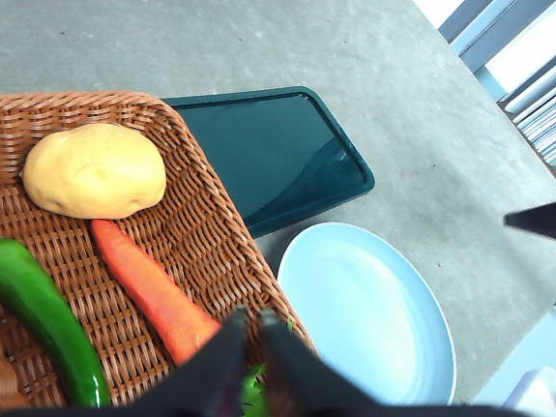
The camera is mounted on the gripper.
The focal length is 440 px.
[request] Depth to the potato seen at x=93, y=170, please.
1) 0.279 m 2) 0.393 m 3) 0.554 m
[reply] 1
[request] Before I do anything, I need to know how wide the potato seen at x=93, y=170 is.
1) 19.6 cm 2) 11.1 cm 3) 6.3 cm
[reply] 3
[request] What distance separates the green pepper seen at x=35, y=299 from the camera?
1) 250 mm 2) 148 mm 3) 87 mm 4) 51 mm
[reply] 1
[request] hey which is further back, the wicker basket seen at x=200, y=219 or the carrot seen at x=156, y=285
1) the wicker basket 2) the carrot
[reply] 1
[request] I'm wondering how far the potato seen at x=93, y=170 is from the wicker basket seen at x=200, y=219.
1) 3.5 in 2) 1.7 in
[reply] 1
